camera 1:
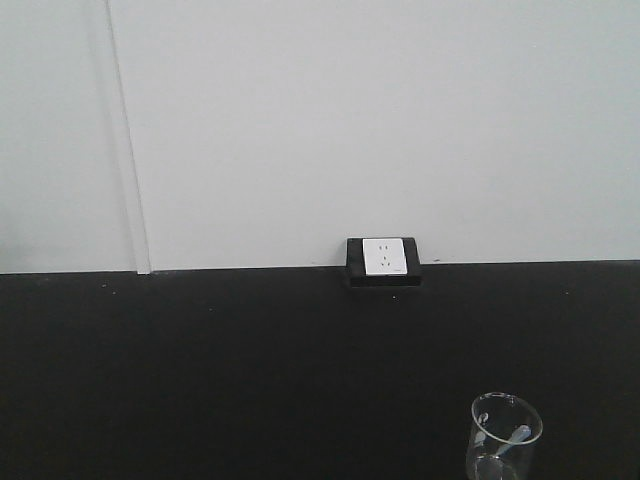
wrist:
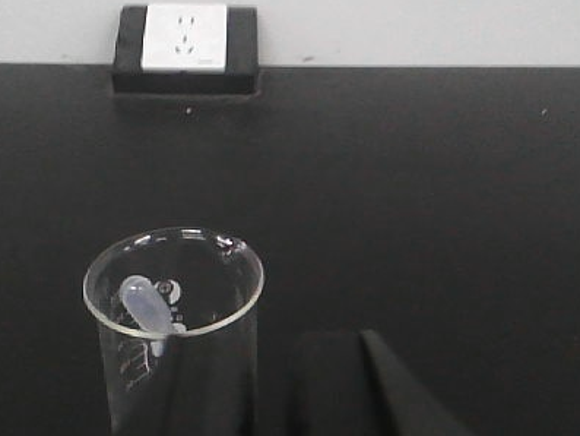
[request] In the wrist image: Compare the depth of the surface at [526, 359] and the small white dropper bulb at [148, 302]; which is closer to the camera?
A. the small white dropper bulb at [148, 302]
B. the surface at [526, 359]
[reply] A.
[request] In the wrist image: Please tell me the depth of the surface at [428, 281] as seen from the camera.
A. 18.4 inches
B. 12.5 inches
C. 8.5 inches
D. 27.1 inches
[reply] A.
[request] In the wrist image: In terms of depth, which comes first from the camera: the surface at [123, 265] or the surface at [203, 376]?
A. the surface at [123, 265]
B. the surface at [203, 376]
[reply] B.
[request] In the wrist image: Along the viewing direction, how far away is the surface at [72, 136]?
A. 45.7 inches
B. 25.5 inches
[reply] B.
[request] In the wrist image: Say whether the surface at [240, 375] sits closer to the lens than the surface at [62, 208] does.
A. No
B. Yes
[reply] B.
